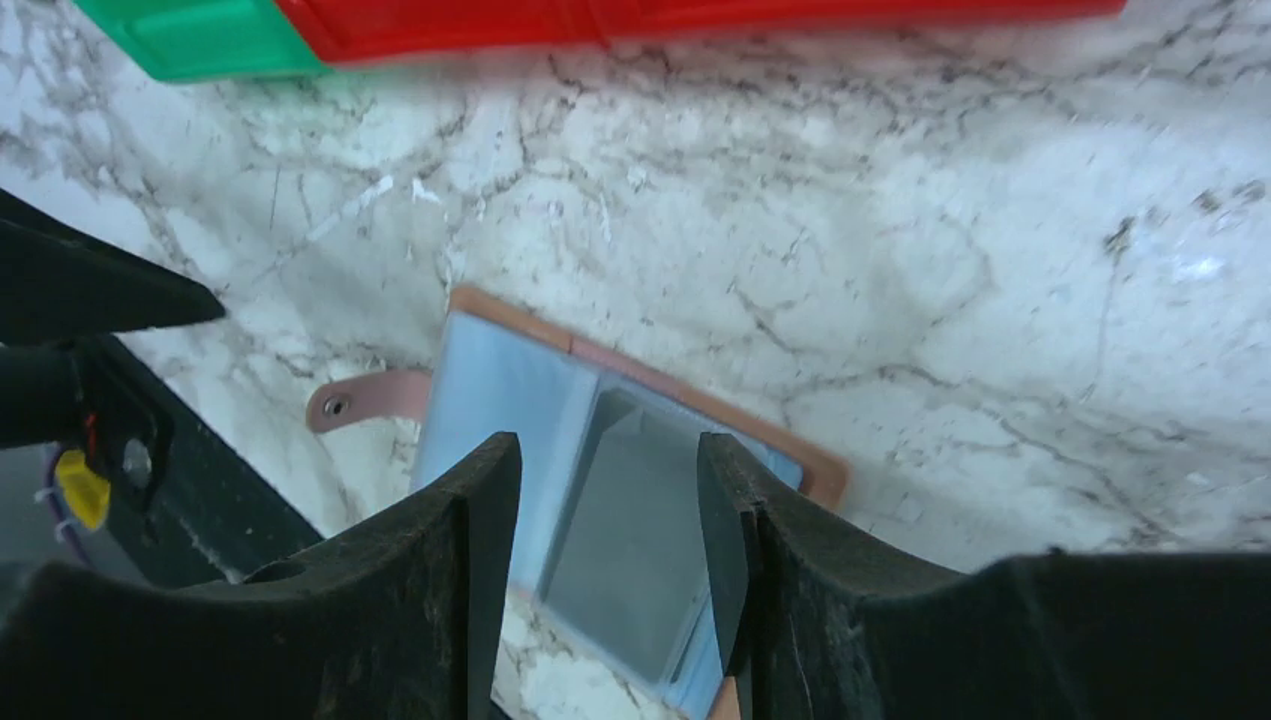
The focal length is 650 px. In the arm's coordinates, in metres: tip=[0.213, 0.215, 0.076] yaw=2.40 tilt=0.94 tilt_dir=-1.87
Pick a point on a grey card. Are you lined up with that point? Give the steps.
Grey card: at (628, 527)
Where the gripper would land, going straight down: (720, 411)
Offset right in the picture ~ -0.029 m
Offset up in the picture ~ -0.038 m
Picture right, in the arm's axes = (cos(yaw), sin(yaw)) = (cos(2.40), sin(2.40)) = (-0.737, 0.675)
Picture up, in the arm's axes = (-sin(yaw), cos(yaw)) = (-0.675, -0.737)
Move = offset right * picture right + offset up * picture up = -0.029 * (-0.737, 0.675) + (-0.038) * (-0.675, -0.737) = (0.047, 0.008) m
Target = tip + move = (0.213, 0.215) + (0.047, 0.008) = (0.260, 0.223) m
Length of the move = sqrt(0.047**2 + 0.008**2) = 0.048 m
Lined up (within 0.02 m)? 0.048 >= 0.02, so no
